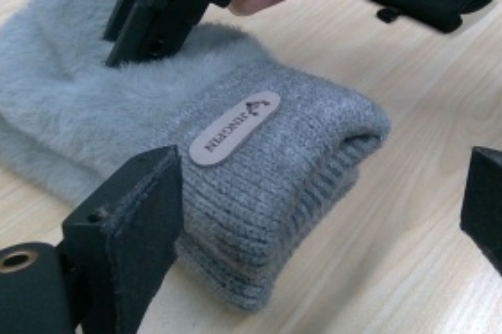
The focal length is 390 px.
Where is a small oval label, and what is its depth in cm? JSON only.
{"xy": [215, 145], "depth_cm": 12.3}
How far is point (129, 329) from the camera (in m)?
0.069
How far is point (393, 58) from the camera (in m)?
0.267
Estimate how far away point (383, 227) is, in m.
0.185
